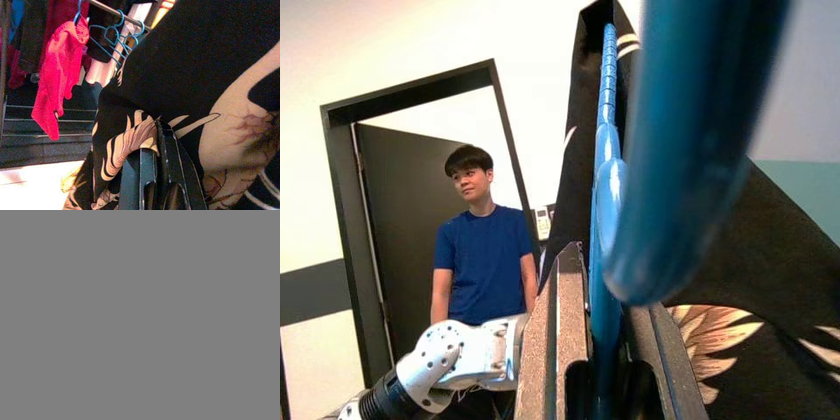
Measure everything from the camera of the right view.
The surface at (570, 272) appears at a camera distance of 82 mm.
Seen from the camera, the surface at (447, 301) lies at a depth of 1182 mm.
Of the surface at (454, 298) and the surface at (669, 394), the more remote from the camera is the surface at (454, 298).
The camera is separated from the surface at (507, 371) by 288 mm.
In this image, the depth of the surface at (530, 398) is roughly 61 mm.
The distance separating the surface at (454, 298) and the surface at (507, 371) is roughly 951 mm.
